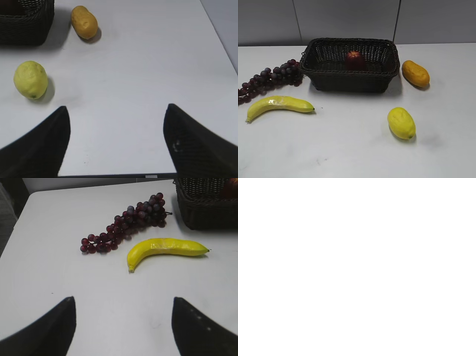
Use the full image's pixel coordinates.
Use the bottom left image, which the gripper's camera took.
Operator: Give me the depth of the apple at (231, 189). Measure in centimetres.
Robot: 47.9 cm
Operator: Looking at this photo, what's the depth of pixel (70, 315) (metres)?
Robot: 0.108 m
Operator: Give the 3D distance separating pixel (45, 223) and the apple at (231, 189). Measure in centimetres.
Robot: 51.7 cm
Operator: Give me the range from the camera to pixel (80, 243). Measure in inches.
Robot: 18.7 in
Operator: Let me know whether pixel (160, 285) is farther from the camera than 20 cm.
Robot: yes
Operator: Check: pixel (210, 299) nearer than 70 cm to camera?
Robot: yes
